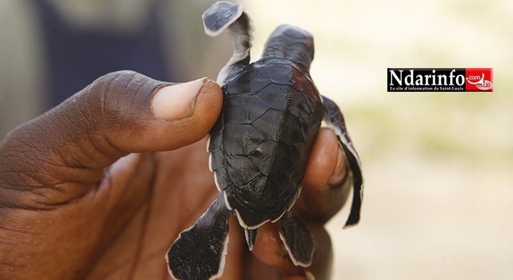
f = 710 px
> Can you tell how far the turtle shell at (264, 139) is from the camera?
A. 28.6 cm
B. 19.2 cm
B
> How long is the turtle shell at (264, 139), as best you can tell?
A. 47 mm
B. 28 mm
A
